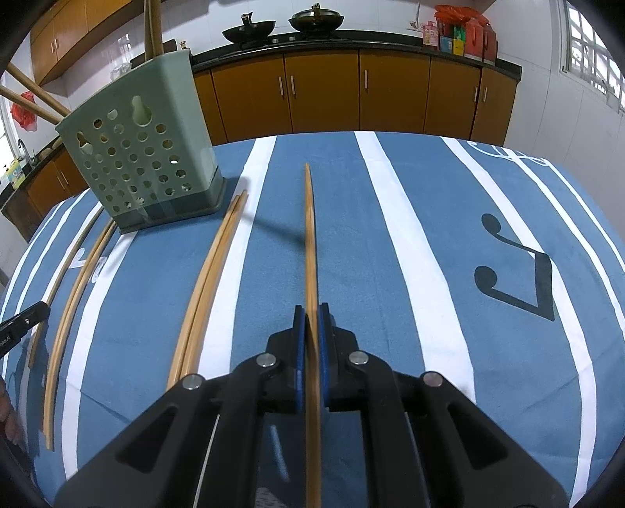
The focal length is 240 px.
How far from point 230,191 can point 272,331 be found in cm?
15.1

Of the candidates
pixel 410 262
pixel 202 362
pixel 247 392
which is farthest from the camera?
pixel 410 262

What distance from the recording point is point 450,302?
0.129 metres

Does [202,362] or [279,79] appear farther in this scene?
[279,79]

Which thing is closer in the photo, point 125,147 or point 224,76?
point 125,147

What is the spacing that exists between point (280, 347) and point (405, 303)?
8.0cm

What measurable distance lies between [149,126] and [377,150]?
0.776ft

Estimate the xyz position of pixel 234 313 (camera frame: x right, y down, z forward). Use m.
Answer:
(-0.046, 0.035, 0.136)

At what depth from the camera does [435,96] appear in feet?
3.409

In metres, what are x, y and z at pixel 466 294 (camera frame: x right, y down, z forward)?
(0.100, 0.026, 0.130)

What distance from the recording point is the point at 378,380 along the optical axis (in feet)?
0.221

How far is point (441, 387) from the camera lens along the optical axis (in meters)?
0.060

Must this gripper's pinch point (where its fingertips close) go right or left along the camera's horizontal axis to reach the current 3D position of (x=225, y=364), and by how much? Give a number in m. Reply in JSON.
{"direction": "left", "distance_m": 0.048}

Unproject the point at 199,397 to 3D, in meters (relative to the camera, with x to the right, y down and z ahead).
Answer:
(-0.034, 0.044, 0.058)

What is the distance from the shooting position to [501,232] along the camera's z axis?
16.2 cm

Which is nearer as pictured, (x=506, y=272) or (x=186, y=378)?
(x=186, y=378)

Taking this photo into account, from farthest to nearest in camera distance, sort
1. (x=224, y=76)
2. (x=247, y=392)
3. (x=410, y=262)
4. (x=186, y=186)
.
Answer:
(x=224, y=76) > (x=186, y=186) > (x=410, y=262) > (x=247, y=392)

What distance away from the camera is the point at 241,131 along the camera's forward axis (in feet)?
3.889

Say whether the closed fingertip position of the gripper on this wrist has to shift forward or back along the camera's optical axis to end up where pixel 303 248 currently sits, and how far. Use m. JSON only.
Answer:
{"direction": "forward", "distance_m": 0.036}

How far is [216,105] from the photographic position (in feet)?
3.403

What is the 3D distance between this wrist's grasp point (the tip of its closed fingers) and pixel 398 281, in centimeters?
5.8

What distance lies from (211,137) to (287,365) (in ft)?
4.689

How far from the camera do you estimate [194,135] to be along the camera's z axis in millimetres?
156

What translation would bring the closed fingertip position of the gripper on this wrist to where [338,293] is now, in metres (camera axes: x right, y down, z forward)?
(0.015, -0.014, 0.011)

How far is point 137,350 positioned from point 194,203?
0.431ft

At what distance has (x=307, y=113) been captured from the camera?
3.755 ft

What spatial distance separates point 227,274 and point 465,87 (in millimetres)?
1637
